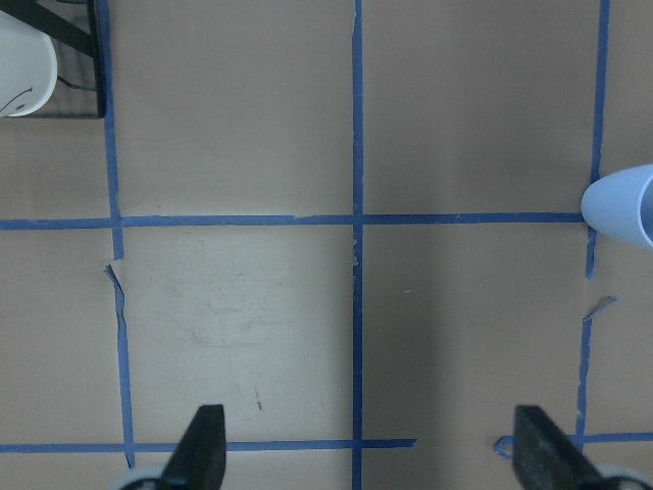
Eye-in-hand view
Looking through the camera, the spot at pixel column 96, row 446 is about 49.7 cm away.
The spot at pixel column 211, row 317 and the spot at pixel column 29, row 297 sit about 18.5 cm from each other.
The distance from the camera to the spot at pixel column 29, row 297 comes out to 47.7 cm.
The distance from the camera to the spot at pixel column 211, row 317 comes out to 48.4 cm.
